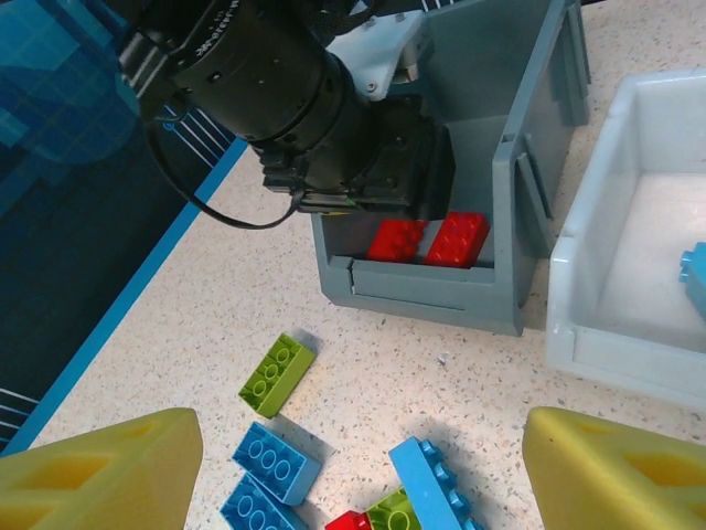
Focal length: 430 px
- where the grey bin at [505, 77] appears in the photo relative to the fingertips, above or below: above
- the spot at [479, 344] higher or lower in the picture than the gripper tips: higher
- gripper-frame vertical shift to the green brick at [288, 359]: down: 15.1 cm
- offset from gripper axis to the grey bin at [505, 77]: right: 13.1 cm, up: 5.6 cm
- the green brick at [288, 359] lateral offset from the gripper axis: left: 5.7 cm
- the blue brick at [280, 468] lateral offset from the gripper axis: left: 5.4 cm
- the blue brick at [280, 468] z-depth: 30.1 cm
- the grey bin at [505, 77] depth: 38.0 cm
